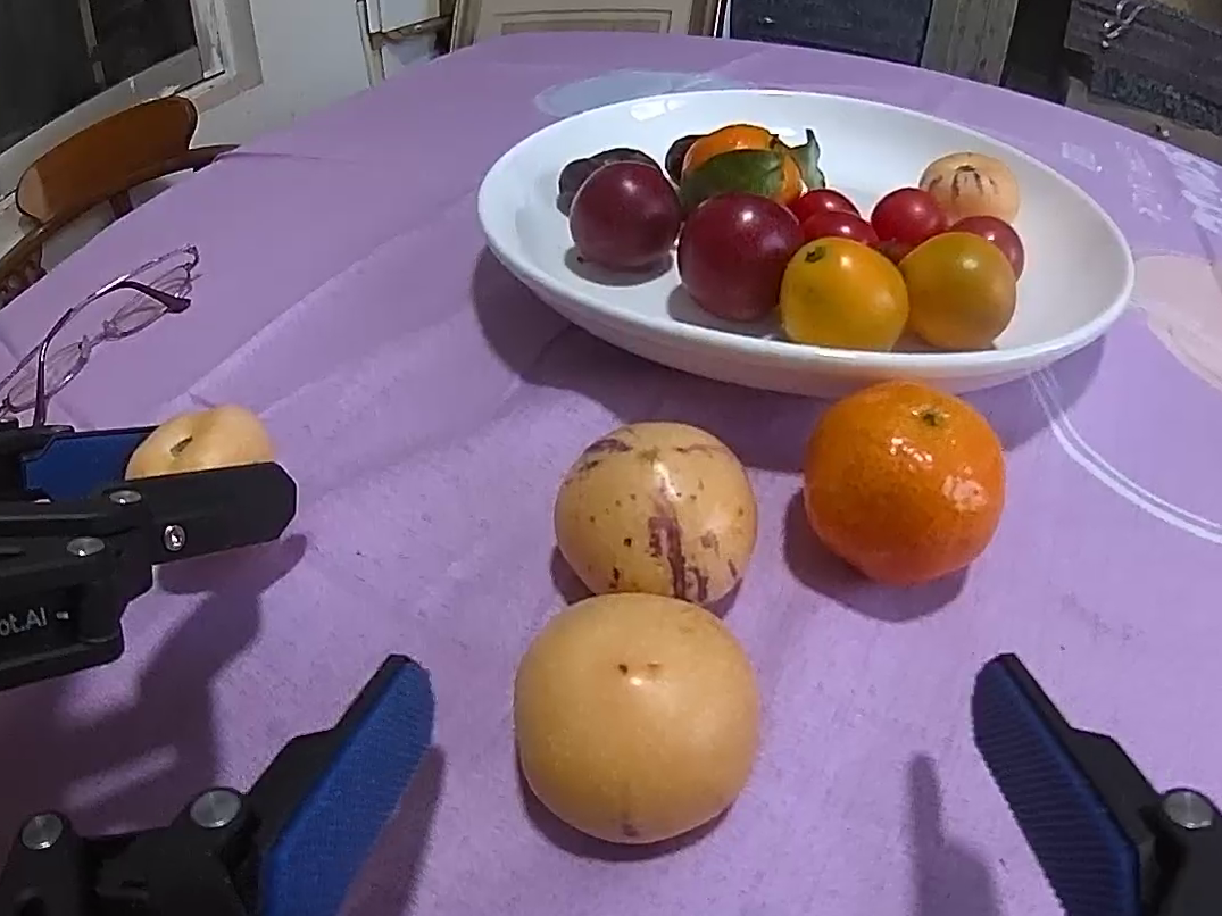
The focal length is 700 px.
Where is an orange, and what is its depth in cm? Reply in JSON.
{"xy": [903, 466], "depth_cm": 14.1}
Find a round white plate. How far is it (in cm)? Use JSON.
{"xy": [878, 148], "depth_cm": 33.1}
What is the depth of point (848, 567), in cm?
16.9
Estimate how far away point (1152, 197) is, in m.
0.39
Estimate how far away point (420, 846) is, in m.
0.12
